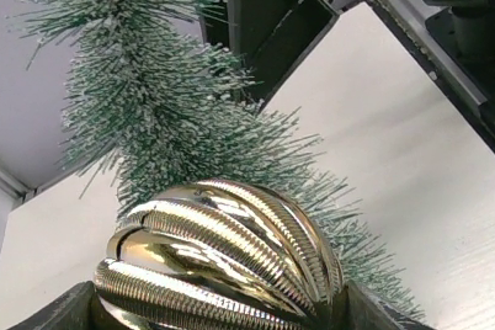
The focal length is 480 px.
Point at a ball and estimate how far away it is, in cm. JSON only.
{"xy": [221, 301], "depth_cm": 12.2}
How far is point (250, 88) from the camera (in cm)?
29.4
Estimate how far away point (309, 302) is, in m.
0.13
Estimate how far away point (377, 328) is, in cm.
11.3
